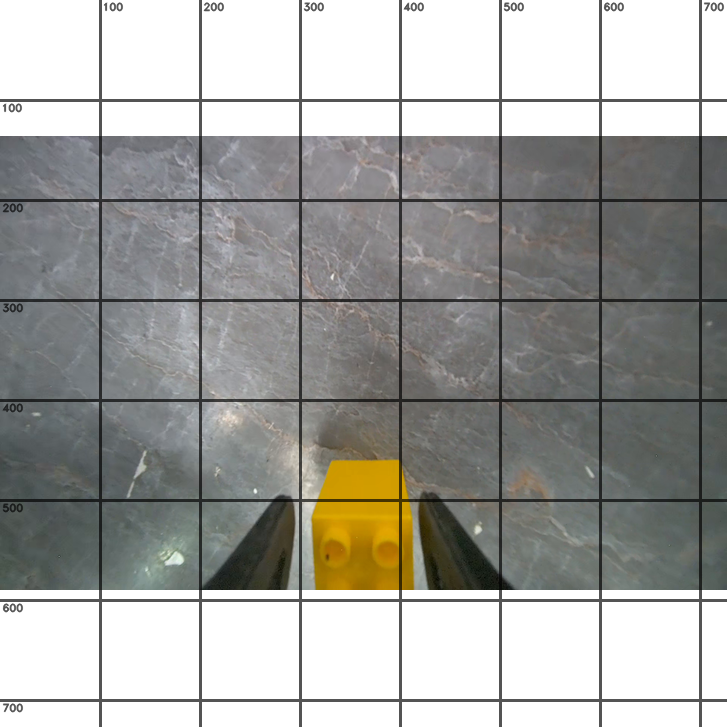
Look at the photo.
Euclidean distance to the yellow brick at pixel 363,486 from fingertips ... 0.3 inches
